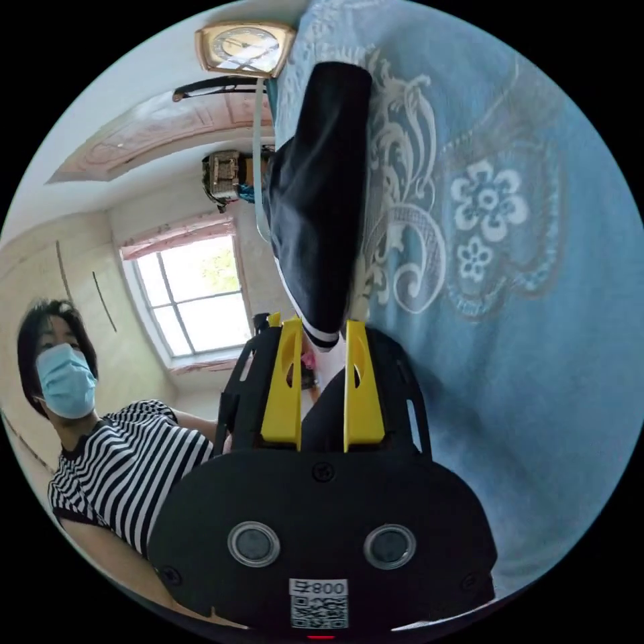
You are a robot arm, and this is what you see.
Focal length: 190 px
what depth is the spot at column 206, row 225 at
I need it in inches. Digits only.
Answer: 86.6
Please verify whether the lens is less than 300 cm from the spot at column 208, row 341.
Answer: No
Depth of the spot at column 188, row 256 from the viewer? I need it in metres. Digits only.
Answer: 2.546
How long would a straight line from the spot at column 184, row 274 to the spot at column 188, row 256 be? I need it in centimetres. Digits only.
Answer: 36.2
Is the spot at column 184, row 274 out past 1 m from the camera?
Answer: Yes
